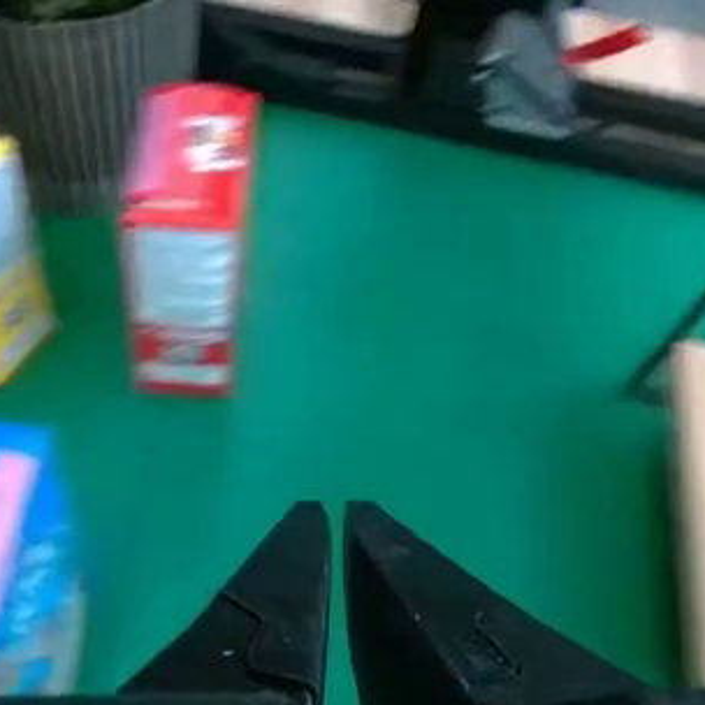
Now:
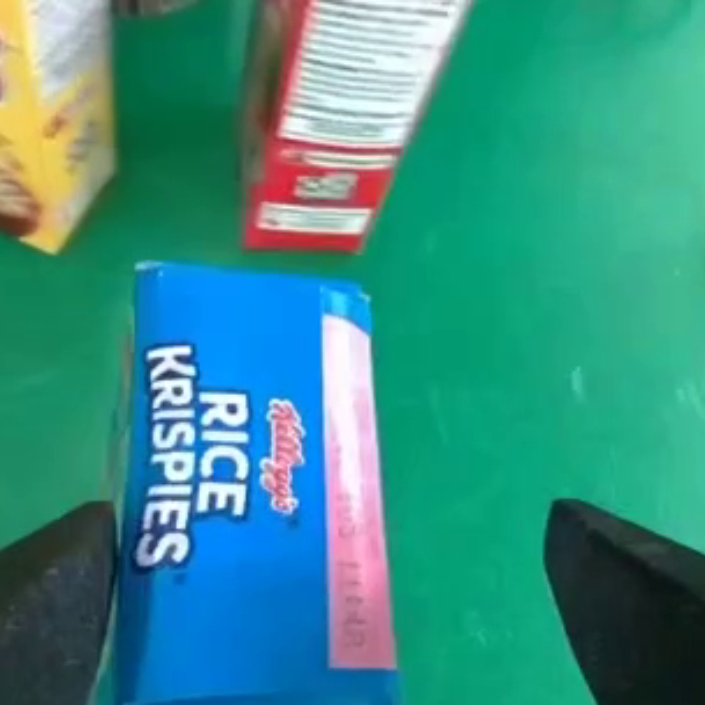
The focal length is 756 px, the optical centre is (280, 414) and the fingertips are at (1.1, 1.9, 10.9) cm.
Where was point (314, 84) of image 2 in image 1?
[153, 289]
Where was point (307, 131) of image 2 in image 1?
[156, 317]
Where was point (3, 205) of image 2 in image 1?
out of view
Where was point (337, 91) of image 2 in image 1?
[170, 294]
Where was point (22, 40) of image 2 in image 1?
out of view
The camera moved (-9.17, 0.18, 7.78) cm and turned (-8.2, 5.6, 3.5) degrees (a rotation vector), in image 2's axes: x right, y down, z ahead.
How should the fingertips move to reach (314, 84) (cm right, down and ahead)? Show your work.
Same point in image 1: (153, 289)
Lens distortion: small
With the camera's turn undone = (153, 289) rotated by (8.2, -5.6, -3.5) degrees = (58, 181)
Parallax in x = 58 - 314 = -256 px
Pixels from centre = 58 - 280 = -222 px
Depth = (focal length · move right - pixels from centre · move ahead) / parallax = (756 · (-9.17) - (-222) · 7.78) / (-256) = (-6932.52 - (-1727.16)) / (-256) = -5205.36 / (-256) = 20.3 cm
Right of the camera = (x - centre x) · depth / focal length = (314 - 280) · 20.3 / 756 = 0.9 cm
Down from the camera = (y - centre y) · depth / focal length = (84 - 414) · 20.3 / 756 = -8.9 cm
Offset = (right, down, depth) - fingertips = (0.9, -8.9, 20.3) - (1.1, 1.9, 10.9) = (-0.2, -10.8, 9.4) cm
Between the fingers? no
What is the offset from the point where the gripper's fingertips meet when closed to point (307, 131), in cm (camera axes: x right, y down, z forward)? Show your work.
Same point in image 1: (156, 317)
Lens distortion: small
With the camera's turn undone = (156, 317) rotated by (8.2, -5.6, -3.5) degrees = (64, 211)
Parallax in x = 64 - 307 = -243 px
Pixels from centre = 64 - 280 = -216 px
Depth = (focal length · move right - pixels from centre · move ahead) / parallax = (756 · (-9.17) - (-216) · 7.78) / (-243) = (-6932.52 - (-1680.48)) / (-243) = -5252.04 / (-243) = 21.6 cm
Right of the camera = (x - centre x) · depth / focal length = (307 - 280) · 21.6 / 756 = 0.8 cm
Down from the camera = (y - centre y) · depth / focal length = (131 - 414) · 21.6 / 756 = -8.1 cm
Offset = (right, down, depth) - fingertips = (0.8, -8.1, 21.6) - (1.1, 1.9, 10.9) = (-0.3, -10.0, 10.7) cm
Between the fingers? no
